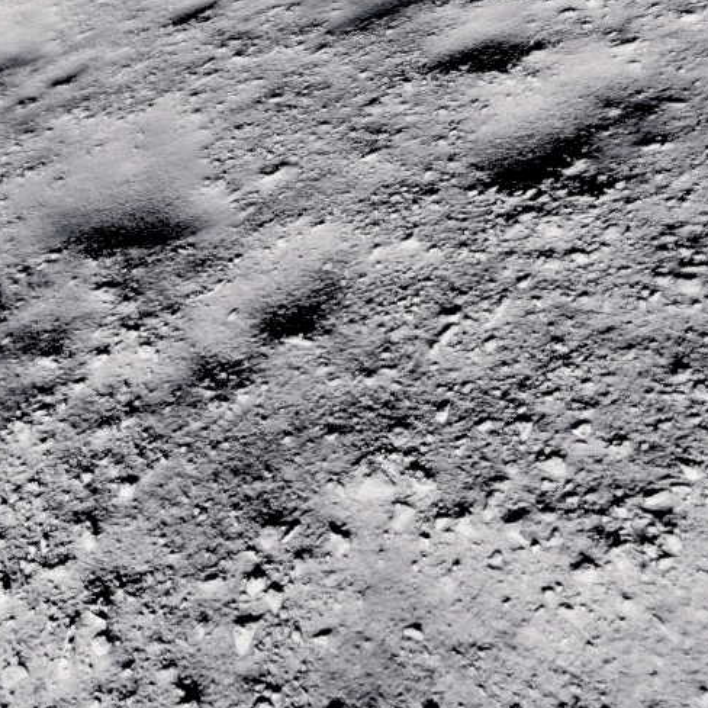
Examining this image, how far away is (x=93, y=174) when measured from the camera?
10.6ft

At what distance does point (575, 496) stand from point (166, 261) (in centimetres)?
221

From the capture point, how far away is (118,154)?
10.8 ft

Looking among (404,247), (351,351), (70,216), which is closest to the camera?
(351,351)

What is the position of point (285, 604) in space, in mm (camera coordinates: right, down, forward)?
(-206, 758, 1501)

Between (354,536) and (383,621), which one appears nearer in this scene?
(383,621)

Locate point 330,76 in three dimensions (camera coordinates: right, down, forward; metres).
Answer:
(-0.16, -1.92, 3.07)

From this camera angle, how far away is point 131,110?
11.8 feet

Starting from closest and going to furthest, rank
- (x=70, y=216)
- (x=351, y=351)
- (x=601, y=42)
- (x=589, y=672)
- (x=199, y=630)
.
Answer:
(x=589, y=672) < (x=199, y=630) < (x=351, y=351) < (x=601, y=42) < (x=70, y=216)

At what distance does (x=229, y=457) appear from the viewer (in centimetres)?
183

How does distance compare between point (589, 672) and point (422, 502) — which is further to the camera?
point (422, 502)

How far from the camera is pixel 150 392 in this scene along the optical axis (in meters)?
2.10

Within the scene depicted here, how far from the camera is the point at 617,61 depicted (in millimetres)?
2290

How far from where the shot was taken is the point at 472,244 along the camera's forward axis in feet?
6.54

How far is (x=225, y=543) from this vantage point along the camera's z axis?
5.47 ft

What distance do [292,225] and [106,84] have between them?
2.99m

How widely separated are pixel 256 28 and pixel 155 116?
1.25 meters

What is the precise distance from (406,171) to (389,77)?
0.96 meters

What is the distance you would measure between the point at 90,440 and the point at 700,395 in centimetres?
229

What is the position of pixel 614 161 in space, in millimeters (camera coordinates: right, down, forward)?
(1183, -875, 1980)

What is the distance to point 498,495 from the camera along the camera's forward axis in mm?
1452

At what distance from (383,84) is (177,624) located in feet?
9.69

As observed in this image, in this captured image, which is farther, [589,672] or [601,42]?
[601,42]
